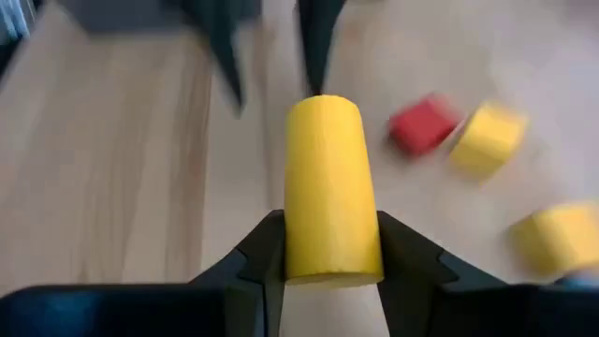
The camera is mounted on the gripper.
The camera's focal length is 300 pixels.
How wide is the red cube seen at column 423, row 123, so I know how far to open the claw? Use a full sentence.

The width across the red cube seen at column 423, row 123 works out to 1.7 inches.

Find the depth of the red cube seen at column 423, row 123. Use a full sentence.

The camera's distance to the red cube seen at column 423, row 123 comes out to 8.0 inches.

